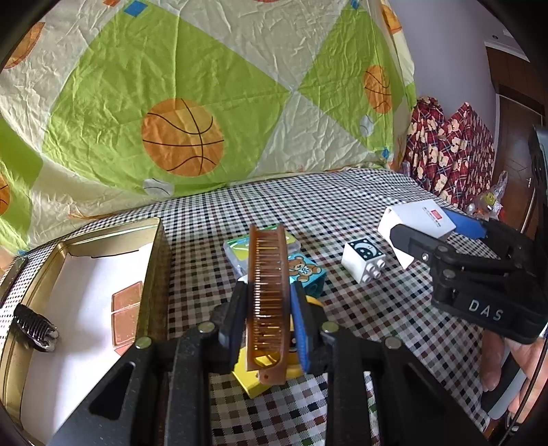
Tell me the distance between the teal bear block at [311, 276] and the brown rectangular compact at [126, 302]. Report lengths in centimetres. 17.7cm.
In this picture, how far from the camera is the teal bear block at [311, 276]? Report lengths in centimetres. 17.9cm.
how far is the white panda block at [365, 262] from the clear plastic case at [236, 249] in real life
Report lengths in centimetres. 13.6cm.
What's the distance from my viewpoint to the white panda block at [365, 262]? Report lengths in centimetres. 19.2cm.
